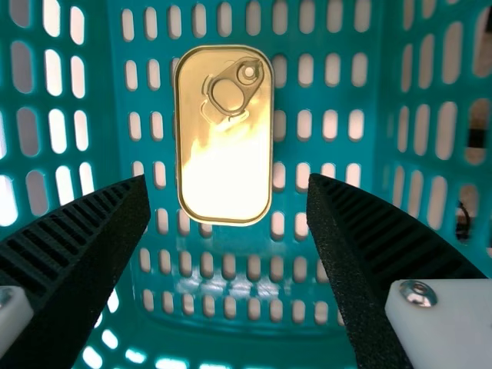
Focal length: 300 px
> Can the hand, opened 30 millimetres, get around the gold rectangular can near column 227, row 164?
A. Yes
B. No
B
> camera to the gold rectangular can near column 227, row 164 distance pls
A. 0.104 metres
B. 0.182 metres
B
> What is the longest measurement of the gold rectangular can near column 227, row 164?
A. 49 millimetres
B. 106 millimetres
B
